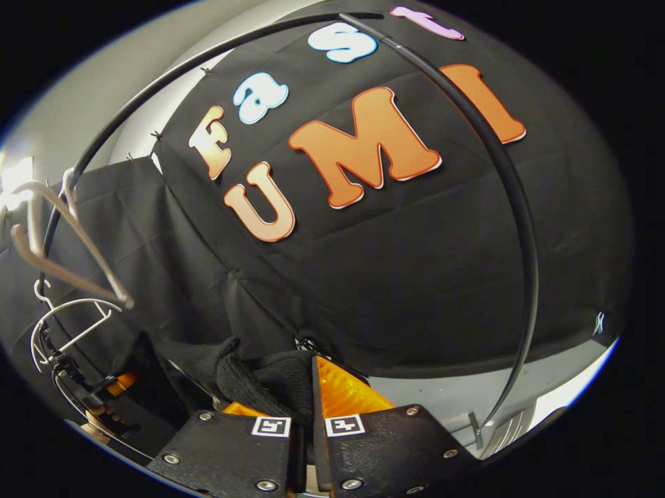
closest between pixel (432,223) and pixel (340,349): Pixel (432,223).
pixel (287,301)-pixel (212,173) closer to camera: Pixel (212,173).
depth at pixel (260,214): 82 cm.
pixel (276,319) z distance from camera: 112 cm.
